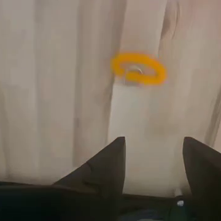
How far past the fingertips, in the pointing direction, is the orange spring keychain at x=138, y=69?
14.2 centimeters
